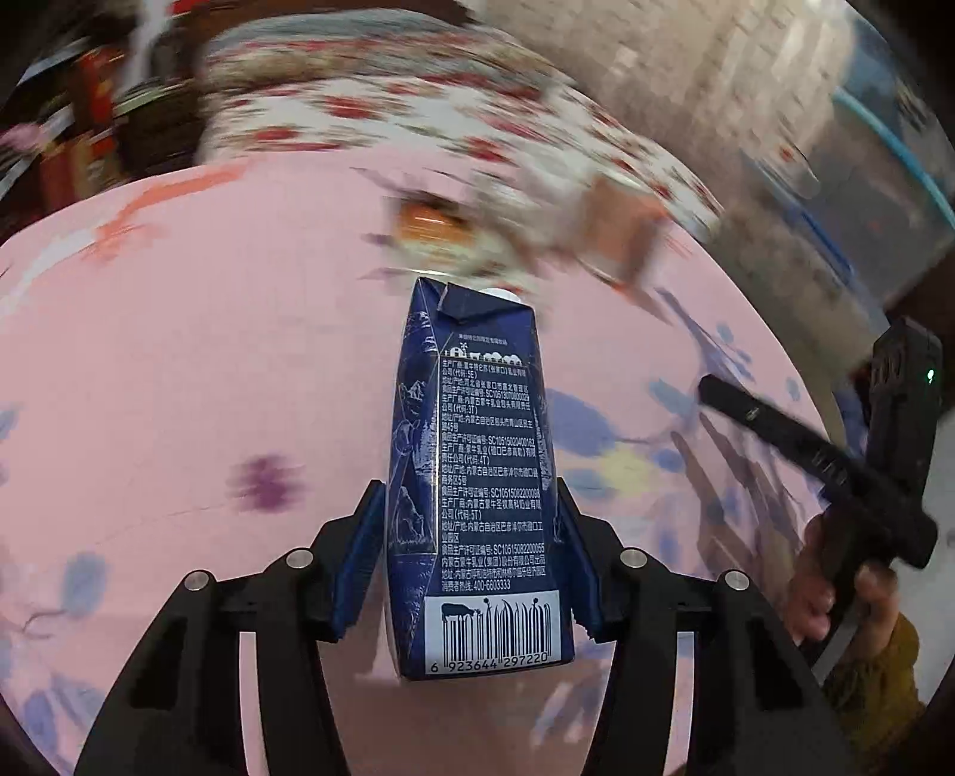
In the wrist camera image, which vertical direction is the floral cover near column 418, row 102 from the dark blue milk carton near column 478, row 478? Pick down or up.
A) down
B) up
B
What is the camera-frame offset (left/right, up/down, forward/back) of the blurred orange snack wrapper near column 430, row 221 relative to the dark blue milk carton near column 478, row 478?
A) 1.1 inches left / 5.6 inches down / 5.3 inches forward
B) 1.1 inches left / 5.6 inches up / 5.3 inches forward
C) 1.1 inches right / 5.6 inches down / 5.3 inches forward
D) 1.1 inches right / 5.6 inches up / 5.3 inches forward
B
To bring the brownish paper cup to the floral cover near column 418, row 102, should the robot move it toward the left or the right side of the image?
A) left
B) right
A
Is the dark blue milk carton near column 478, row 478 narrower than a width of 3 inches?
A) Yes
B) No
A
